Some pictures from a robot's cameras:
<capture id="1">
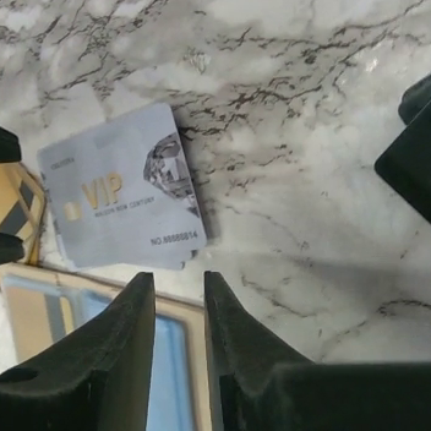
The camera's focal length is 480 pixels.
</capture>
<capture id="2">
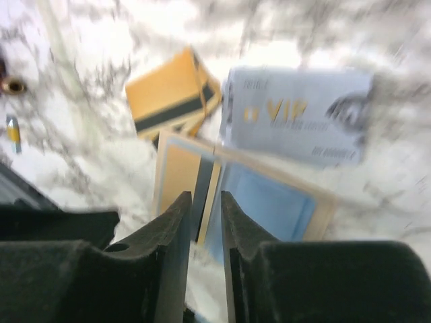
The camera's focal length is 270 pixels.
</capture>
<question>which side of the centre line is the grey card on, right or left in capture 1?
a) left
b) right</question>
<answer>a)</answer>
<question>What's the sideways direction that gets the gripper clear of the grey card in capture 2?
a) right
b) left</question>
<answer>b)</answer>
